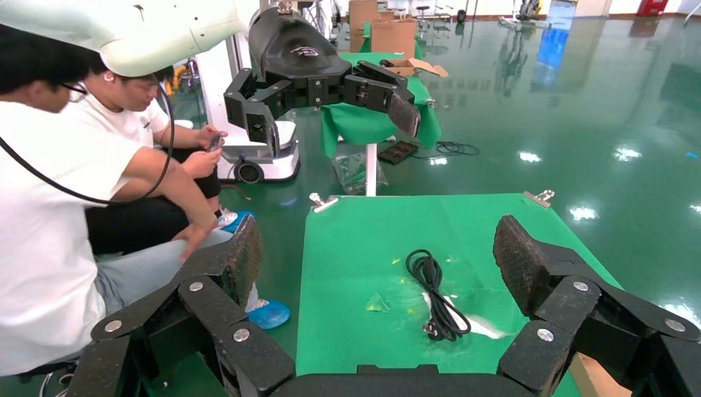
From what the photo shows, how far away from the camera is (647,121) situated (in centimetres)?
323.6

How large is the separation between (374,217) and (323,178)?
5.833ft

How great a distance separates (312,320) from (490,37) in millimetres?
6321

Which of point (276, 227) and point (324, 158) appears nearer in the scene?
point (276, 227)

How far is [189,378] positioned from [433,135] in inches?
63.33

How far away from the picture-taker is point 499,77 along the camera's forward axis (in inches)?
171.73

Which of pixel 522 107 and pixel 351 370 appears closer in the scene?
pixel 351 370

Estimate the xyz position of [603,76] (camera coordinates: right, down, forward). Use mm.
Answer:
(3021, -1522, 4311)

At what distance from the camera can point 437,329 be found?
1.939ft

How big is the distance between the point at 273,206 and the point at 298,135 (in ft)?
3.469

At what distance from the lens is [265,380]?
0.070 m

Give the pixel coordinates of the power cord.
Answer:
[437, 293]

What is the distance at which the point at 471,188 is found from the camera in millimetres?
2435

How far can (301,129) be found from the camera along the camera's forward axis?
3.323 metres

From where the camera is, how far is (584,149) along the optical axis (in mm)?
2827

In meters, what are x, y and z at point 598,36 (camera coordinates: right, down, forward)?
(3.944, -2.667, 5.742)

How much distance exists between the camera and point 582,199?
7.467ft

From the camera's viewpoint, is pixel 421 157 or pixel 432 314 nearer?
pixel 432 314
